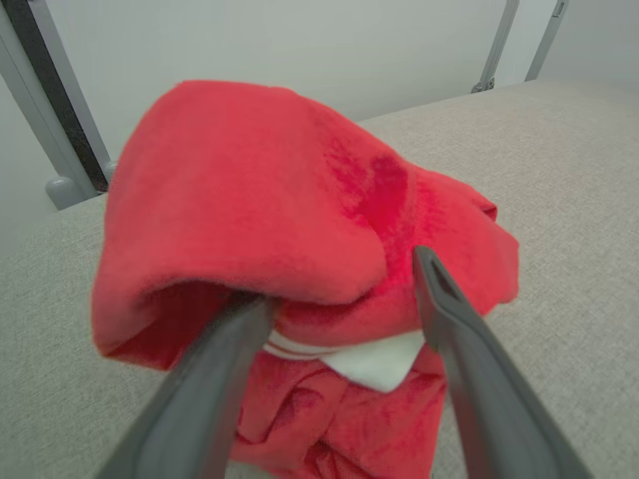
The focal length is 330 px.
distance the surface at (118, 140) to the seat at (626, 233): 663 mm
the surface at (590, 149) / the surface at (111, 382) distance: 521 mm
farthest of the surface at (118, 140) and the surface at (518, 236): The surface at (118, 140)
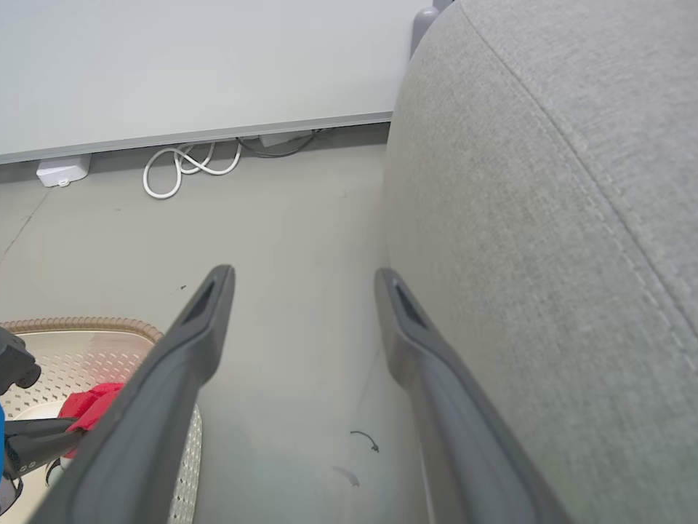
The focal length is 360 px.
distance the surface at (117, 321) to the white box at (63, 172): 561 mm
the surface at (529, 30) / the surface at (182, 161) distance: 658 mm
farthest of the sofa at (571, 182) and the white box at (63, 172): The white box
